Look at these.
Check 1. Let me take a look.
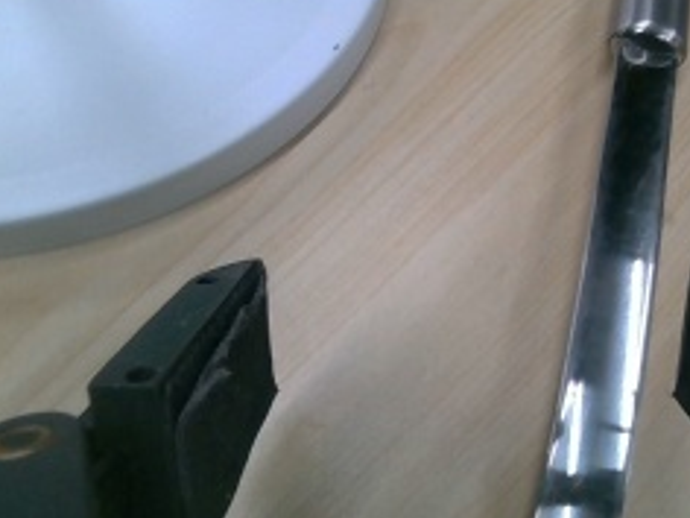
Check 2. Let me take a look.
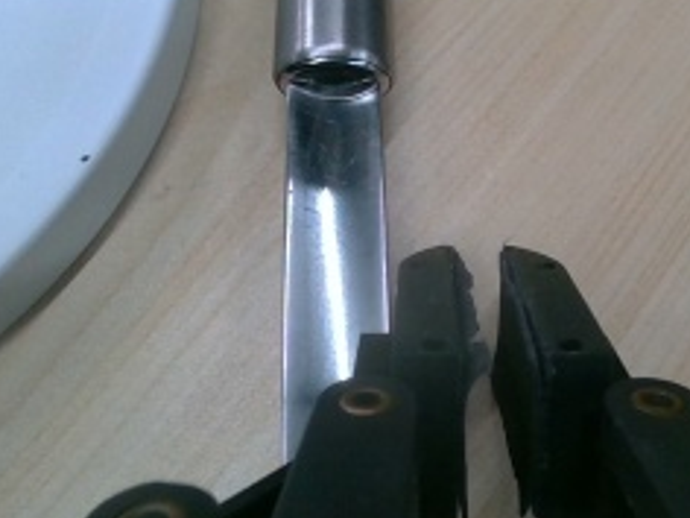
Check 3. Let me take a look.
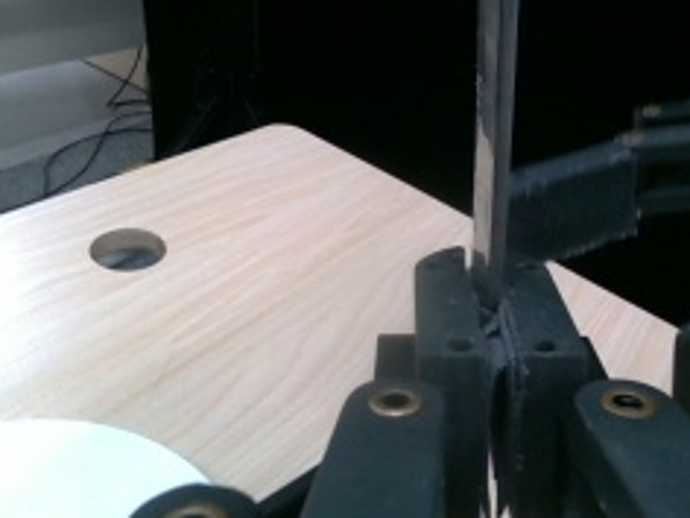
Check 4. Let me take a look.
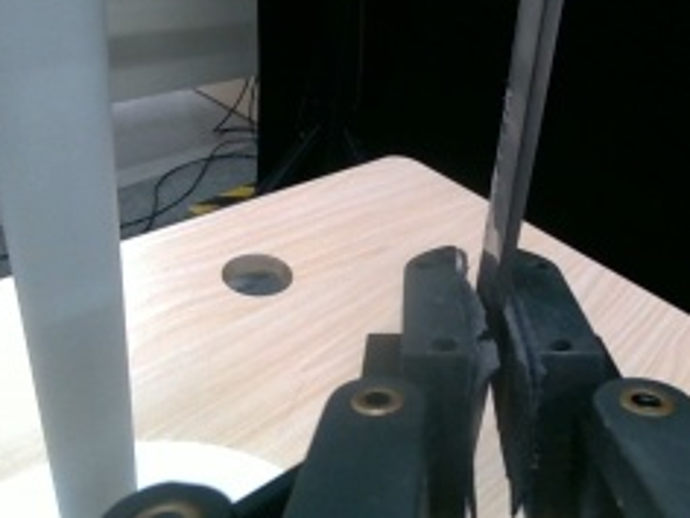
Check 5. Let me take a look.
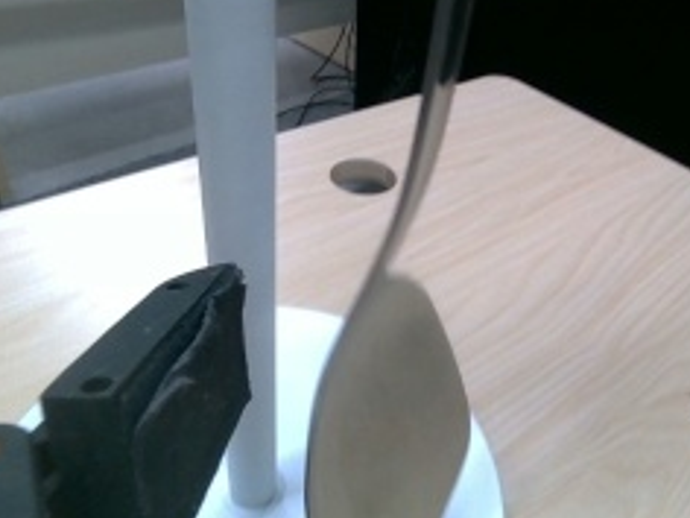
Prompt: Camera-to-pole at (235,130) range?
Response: Its depth is about 14.9 centimetres.

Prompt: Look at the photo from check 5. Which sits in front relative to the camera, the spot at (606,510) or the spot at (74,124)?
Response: The spot at (606,510) is nearer the lens.

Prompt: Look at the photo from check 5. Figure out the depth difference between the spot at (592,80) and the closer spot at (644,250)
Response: Roughly 73.2 centimetres farther from the camera.

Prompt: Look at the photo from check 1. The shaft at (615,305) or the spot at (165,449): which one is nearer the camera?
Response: The spot at (165,449) is nearer the lens.

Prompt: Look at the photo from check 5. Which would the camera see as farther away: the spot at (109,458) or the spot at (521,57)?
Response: The spot at (521,57) is farther.

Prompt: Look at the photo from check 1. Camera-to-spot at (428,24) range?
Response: 18.4 centimetres.

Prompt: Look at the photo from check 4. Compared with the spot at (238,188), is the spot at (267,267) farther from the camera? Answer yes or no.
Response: No.

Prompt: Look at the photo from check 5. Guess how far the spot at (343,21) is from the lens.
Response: About 181.8 centimetres.

